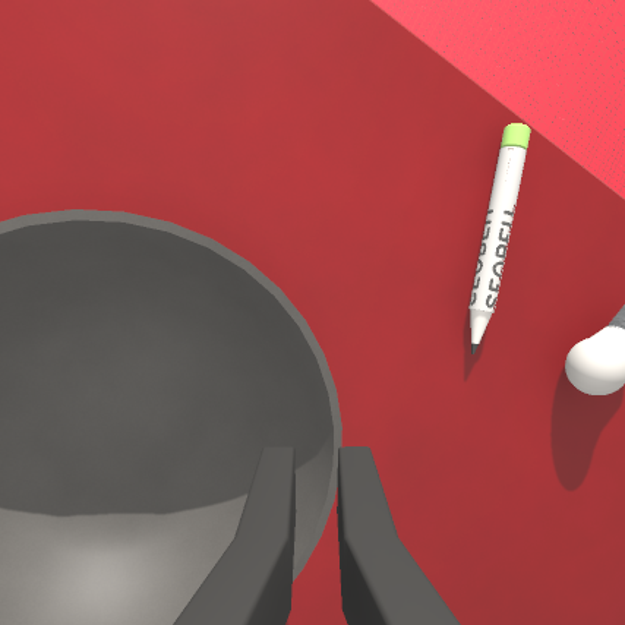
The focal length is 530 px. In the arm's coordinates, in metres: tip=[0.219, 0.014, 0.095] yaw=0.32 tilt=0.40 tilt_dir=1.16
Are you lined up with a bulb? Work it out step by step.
Bulb: at (609, 352)
Where the gripper would land: (236, 377)
Offset right in the picture ≈ 0.169 m
Offset up in the picture ≈ 0.007 m
Picture right, in the arm's axes = (cos(yaw), sin(yaw)) = (cos(0.32), sin(0.32)) = (0.949, 0.315)
Picture up, in the arm's axes = (-sin(yaw), cos(yaw)) = (-0.315, 0.949)
Move = offset right × picture right + offset up × picture up = 0.169 × (0.949, 0.315) + 0.007 × (-0.315, 0.949) = (0.158, 0.060) m
New position = tip + move = (0.219, 0.014) + (0.158, 0.060) = (0.377, 0.074) m
Length of the move = √(0.158² + 0.060²) = 0.169 m
Lined up (within 0.02 m)? 0.169 ≥ 0.02, so no
